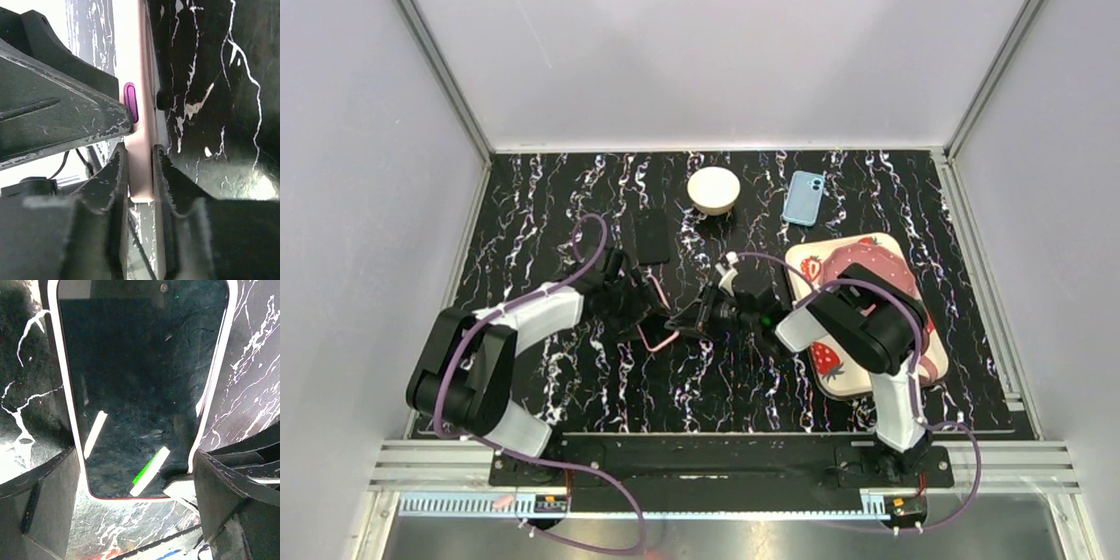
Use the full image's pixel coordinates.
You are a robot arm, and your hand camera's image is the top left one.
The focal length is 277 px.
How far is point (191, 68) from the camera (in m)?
0.152
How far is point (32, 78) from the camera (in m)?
0.126
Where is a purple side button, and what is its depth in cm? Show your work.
Location: (131, 101)
Edge pixels: (128, 83), (132, 119)
Apparent size = √((132 - 128)² + (119 - 83)²) = 36 px
Physical size ≈ 1.7 cm
Depth = focal length × physical size / apparent size = 277 × 1.7 / 36 = 13.1 cm
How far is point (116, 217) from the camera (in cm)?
6.2
